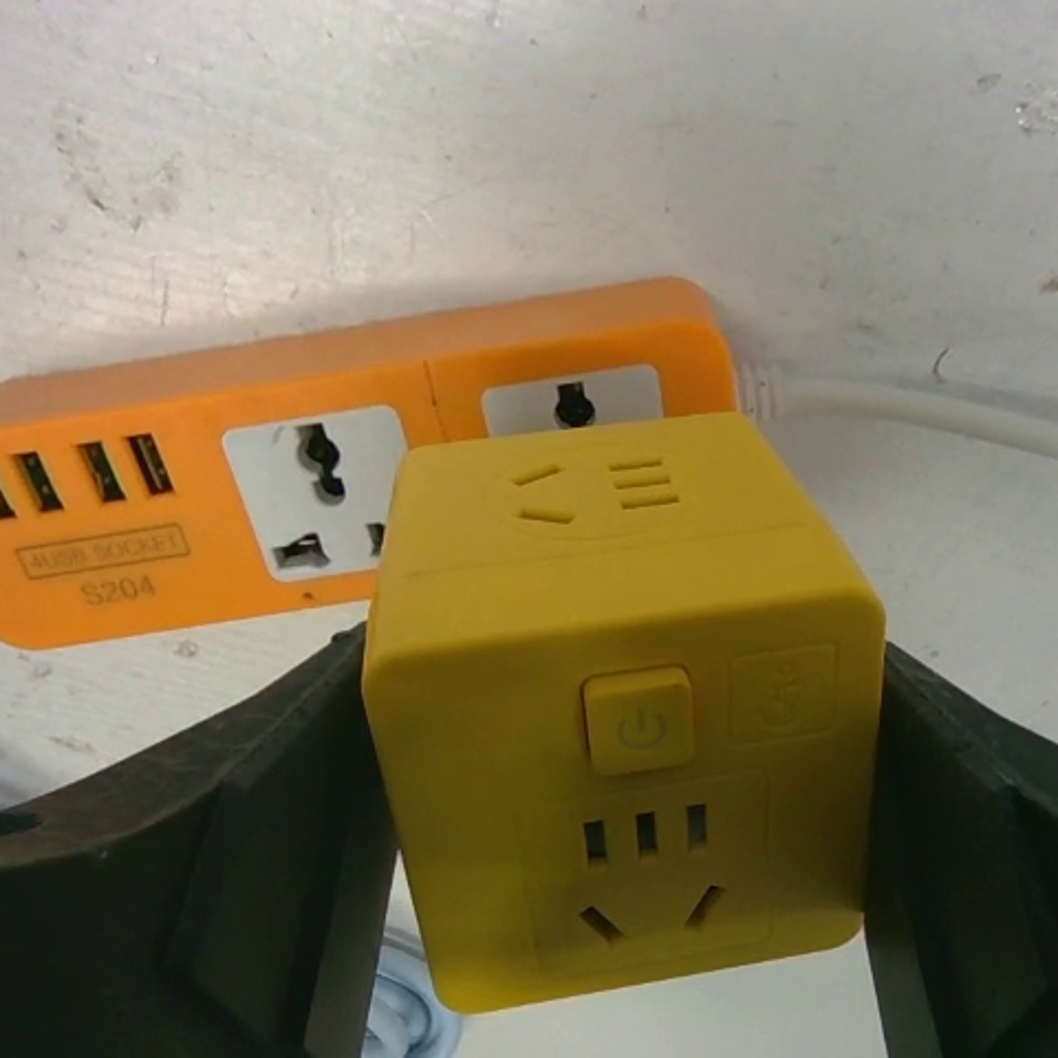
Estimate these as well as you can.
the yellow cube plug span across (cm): 5.6
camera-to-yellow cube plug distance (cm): 10.3
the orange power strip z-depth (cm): 18.6
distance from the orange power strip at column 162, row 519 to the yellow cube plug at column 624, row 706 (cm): 12.6
